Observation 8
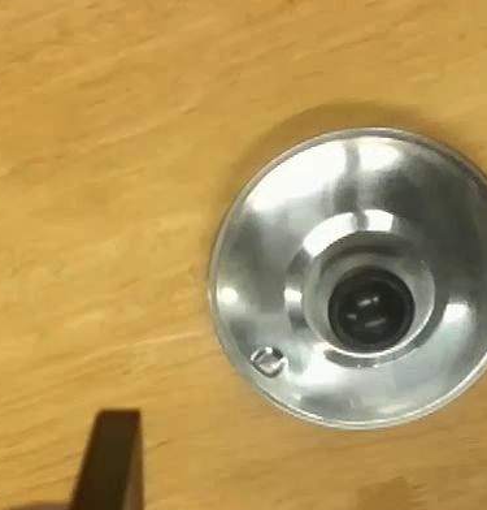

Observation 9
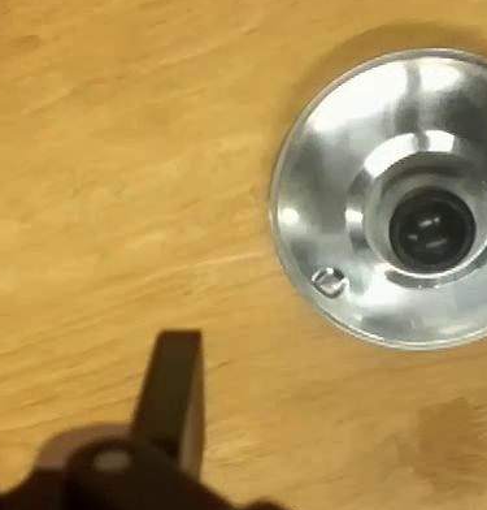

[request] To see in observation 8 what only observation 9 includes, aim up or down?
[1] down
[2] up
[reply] 1
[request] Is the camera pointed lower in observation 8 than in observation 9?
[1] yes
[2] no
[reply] 2
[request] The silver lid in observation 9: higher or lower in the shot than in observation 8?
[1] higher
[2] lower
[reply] 1
